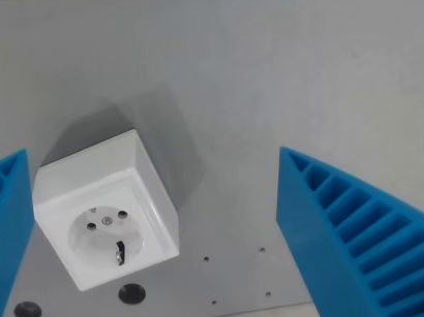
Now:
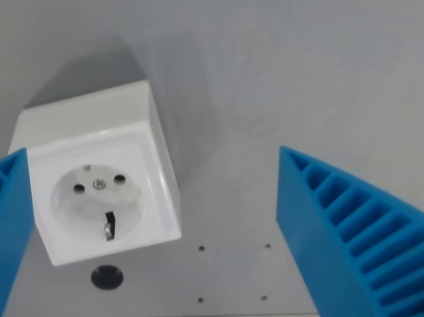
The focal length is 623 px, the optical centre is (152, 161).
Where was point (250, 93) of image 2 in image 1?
[221, 127]
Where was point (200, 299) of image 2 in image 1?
[213, 302]
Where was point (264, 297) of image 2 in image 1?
[268, 293]
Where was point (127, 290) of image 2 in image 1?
[151, 302]
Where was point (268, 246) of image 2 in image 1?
[262, 249]
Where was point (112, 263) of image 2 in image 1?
[134, 282]
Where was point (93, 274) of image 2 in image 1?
[120, 292]
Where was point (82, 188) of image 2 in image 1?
[93, 225]
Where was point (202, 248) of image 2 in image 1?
[206, 258]
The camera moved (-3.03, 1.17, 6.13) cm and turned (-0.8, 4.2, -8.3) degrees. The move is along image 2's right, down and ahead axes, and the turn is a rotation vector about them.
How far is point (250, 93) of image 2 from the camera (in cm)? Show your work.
Match in image 1: (221, 127)
Lens distortion: small
Without the rotation = (221, 127) rotated by (0.8, -4.2, 8.3) degrees = (180, 125)
Parallax in x = 180 - 250 = -70 px
Pixels from centre = 180 - 152 = 28 px
Depth = (focal length * move right - pixels from centre * move ahead) / parallax = (623 * (-3.03) - 28 * 6.13) / (-70) = (-1887.69 - 171.64) / (-70) = -2059.33 / (-70) = 29.4 cm
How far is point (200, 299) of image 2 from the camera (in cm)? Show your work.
Match in image 1: (213, 302)
Lens distortion: small
Without the rotation = (213, 302) rotated by (0.8, -4.2, 8.3) degrees = (147, 296)
Parallax in x = 147 - 200 = -53 px
Pixels from centre = 147 - 152 = -5 px
Depth = (focal length * move right - pixels from centre * move ahead) / parallax = (623 * (-3.03) - (-5) * 6.13) / (-53) = (-1887.69 - (-30.65)) / (-53) = -1857.04 / (-53) = 35.0 cm
